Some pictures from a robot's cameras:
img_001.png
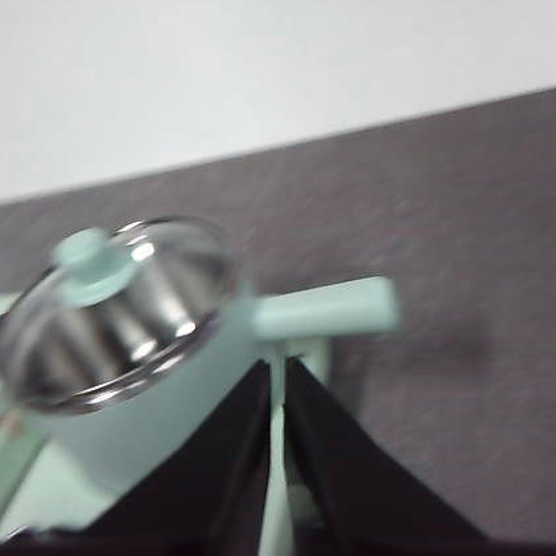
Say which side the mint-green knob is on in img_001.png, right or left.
Left.
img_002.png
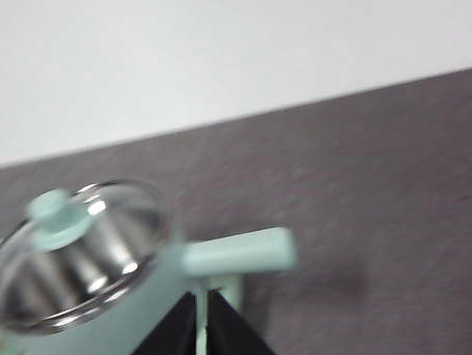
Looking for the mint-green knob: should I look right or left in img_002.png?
Left.
